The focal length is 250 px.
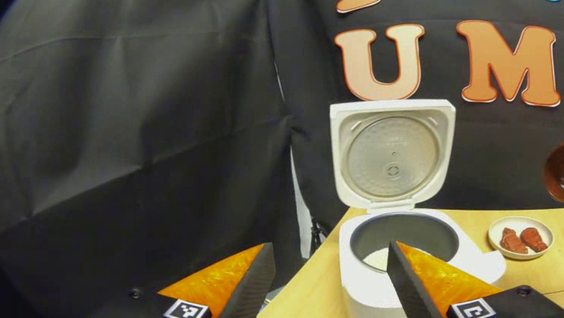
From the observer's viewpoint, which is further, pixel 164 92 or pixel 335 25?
pixel 335 25

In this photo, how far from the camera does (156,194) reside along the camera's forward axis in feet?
1.99

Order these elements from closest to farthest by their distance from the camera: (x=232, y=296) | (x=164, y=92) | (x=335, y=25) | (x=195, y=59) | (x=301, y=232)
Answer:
1. (x=232, y=296)
2. (x=164, y=92)
3. (x=195, y=59)
4. (x=335, y=25)
5. (x=301, y=232)

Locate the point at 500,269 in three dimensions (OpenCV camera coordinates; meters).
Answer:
(0.270, 0.172, 0.187)

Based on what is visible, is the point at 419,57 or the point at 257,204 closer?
the point at 419,57

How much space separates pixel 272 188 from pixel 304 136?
0.30m

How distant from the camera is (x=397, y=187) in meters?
0.47

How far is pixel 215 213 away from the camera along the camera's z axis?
784 millimetres

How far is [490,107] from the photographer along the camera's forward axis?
1.706 feet

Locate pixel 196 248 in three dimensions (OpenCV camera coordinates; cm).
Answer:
(-28.9, 32.5, 71.6)

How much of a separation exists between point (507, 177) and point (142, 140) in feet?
3.57

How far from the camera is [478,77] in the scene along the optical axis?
20.37 inches

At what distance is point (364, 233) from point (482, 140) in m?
0.52

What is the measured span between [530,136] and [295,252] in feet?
3.94

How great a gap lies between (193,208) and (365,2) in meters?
0.99

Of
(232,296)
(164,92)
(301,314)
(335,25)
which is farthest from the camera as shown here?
(335,25)

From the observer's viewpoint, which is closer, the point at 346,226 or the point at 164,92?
the point at 346,226

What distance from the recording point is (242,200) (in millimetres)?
886

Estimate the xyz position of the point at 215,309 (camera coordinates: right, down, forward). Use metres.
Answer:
(-0.030, 0.068, 0.079)

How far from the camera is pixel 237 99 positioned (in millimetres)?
839

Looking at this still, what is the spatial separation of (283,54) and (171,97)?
0.56 meters

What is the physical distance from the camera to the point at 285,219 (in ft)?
3.63

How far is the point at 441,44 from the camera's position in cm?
56.3
